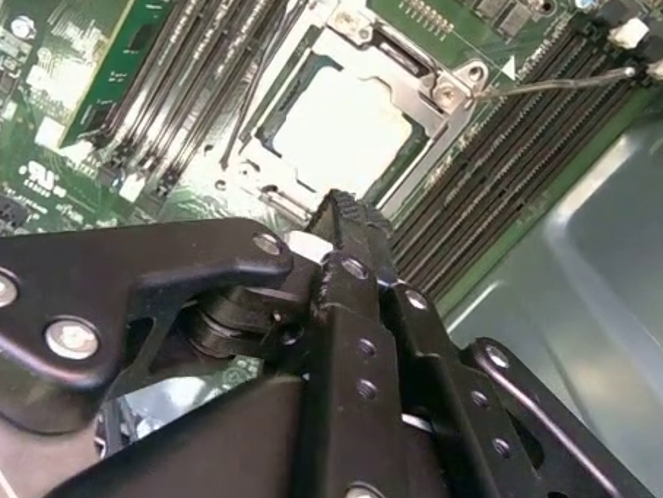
Does the cpu cover located at (397, 57) lie beyond 0.09 metres of the camera? True or false? true
Let me know the depth of the spot at (123, 64). Use metres. approx. 0.199 metres
Estimate the distance that separates the spot at (395, 441) and the cpu cover located at (397, 57). Use metres. approx. 0.170 metres
The spot at (611, 135) and the spot at (54, 361): which is further from the camera? the spot at (611, 135)
How far off is the spot at (419, 40) from the spot at (167, 189) (metres)? approx. 0.114 metres
how far away is the spot at (167, 189) from the camera in this shot
Use metres. approx. 0.235 metres
Answer this for the image: the spot at (419, 40) closer to the camera than the spot at (395, 441)? True or false? false
